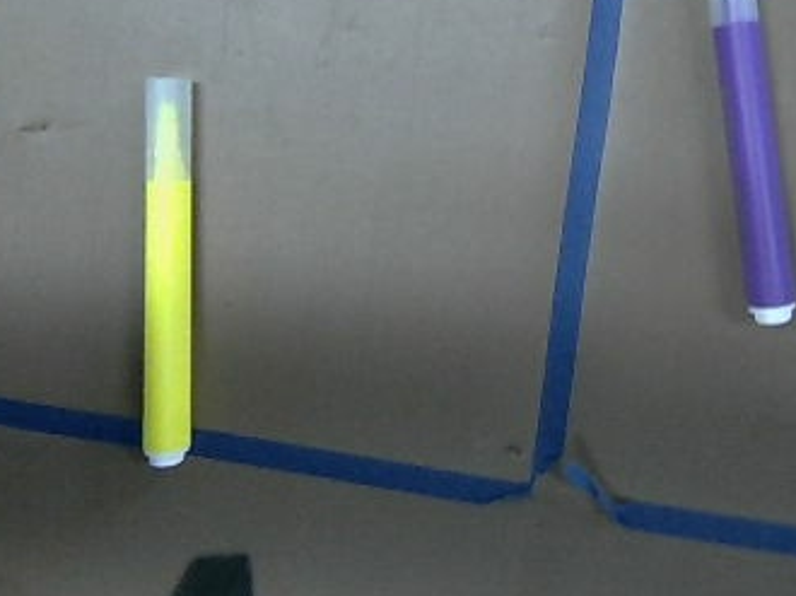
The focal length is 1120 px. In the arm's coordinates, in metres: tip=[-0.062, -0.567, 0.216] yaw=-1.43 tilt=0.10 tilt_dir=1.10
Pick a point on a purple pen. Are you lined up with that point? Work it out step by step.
Purple pen: pixel (751, 121)
Spot straight below the gripper: (603, 299)
Offset right in the picture ≈ 0.049 m
Offset up in the picture ≈ 0.060 m
Picture right, in the arm's axes = (cos(yaw), sin(yaw)) = (cos(-1.43), sin(-1.43)) = (0.140, -0.990)
Picture up, in the arm's axes = (-sin(yaw), cos(yaw)) = (0.990, 0.140)
Move = offset right · picture right + offset up · picture up = 0.049 · (0.140, -0.990) + 0.060 · (0.990, 0.140) = (0.066, -0.040) m
New position = tip + move = (-0.062, -0.567) + (0.066, -0.040) = (0.004, -0.607) m
Distance to move = √(0.066² + (-0.040)²) = 0.077 m
Lined up (within 0.02 m)? 0.077 ≥ 0.02, so no
